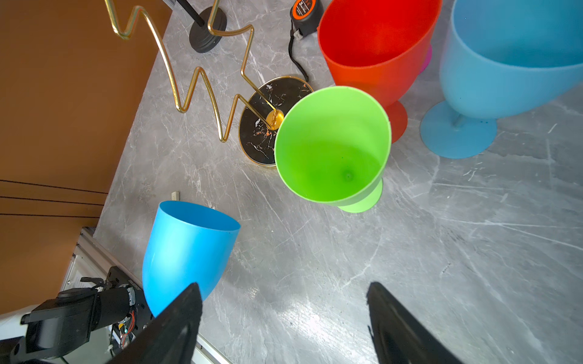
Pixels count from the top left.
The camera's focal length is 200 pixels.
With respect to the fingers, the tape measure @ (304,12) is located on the right.
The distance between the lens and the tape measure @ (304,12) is 35.1 centimeters.
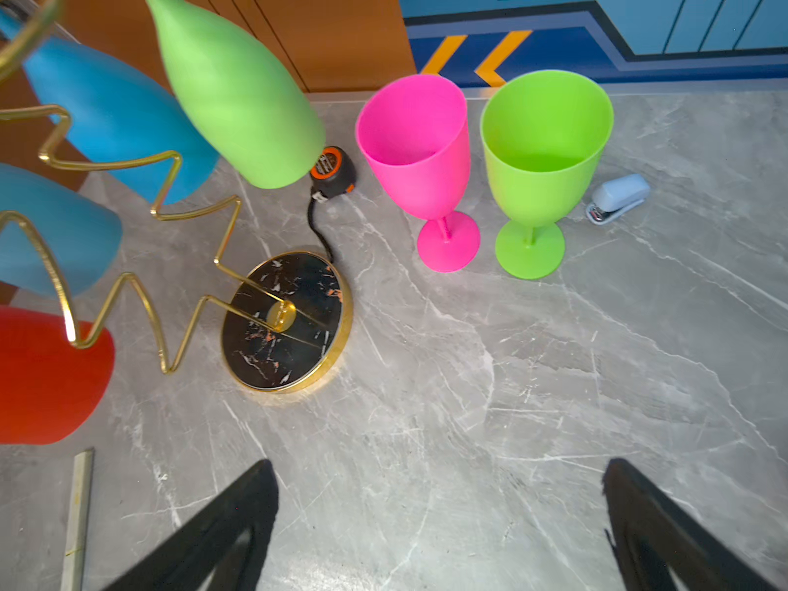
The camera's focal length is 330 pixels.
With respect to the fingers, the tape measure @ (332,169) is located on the left.
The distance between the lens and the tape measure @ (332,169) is 41.7 centimeters.
